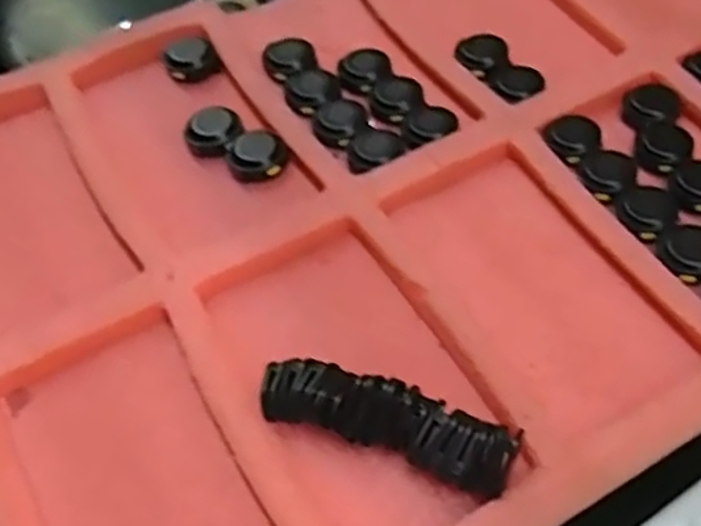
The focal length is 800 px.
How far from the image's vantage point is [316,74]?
0.472 m

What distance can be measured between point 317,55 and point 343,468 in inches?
10.07

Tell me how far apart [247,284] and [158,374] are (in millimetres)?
58

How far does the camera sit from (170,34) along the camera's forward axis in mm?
499

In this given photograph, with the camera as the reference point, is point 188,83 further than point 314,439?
Yes

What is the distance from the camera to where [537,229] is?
15.08 inches

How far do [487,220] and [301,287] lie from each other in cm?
9.6

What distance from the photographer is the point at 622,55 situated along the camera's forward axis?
1.461ft

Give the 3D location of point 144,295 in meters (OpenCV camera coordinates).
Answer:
(-0.093, 0.016, 0.385)

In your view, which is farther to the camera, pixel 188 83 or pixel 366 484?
pixel 188 83

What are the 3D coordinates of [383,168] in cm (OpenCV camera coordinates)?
(1.8, -4.7, 41.8)

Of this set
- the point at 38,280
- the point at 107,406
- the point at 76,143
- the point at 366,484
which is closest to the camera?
the point at 366,484

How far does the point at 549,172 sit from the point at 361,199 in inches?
3.80

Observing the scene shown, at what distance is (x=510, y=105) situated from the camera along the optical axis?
0.434 meters

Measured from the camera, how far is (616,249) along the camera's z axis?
0.368 meters

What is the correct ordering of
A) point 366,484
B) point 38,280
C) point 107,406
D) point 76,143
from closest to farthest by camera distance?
point 366,484, point 107,406, point 38,280, point 76,143

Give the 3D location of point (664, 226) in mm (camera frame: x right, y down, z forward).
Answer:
(152, -18, 372)

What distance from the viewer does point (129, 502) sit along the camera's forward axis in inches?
13.11

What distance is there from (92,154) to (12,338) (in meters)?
0.117

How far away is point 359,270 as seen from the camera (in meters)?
0.386

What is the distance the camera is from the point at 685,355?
32.7cm

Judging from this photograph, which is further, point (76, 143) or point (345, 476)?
point (76, 143)

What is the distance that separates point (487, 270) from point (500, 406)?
2.90 inches
